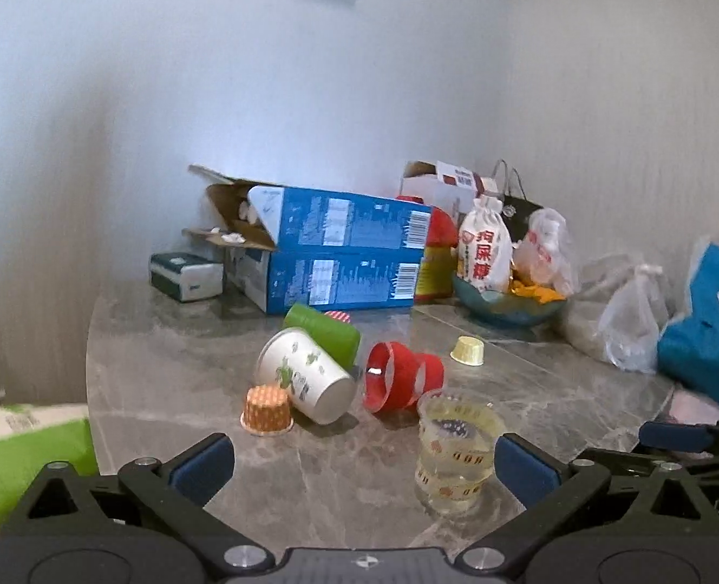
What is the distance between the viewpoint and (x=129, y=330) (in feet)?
1.651

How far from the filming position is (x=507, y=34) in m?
1.127

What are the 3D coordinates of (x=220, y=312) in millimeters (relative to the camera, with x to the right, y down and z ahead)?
(-223, 29, 624)

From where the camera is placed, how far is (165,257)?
0.694 meters

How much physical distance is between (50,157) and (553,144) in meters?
1.260

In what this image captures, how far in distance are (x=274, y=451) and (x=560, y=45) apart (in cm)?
136.0

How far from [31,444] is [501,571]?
0.496 m

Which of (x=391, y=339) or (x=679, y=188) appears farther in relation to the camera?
(x=679, y=188)

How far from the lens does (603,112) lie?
3.049ft

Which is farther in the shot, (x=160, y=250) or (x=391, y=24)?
(x=391, y=24)

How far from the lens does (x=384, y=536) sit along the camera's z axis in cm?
23.4

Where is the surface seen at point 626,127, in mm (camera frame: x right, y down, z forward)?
(728, -486, 881)

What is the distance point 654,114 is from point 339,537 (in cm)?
120.0

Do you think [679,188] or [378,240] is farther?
[679,188]

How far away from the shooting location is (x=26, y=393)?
60.3cm

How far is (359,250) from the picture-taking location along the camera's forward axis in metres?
0.696

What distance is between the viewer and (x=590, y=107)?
0.961m

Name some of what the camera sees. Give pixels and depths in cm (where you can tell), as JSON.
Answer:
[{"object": "white paper cup", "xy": [307, 374], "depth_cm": 35.1}, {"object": "tissue box", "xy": [184, 276], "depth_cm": 63.8}, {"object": "green cup", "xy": [324, 325], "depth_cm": 44.7}, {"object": "grey marble table", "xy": [190, 361], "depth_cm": 44.6}, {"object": "green package", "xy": [21, 455]}, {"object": "red cup", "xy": [399, 374], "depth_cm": 36.6}]
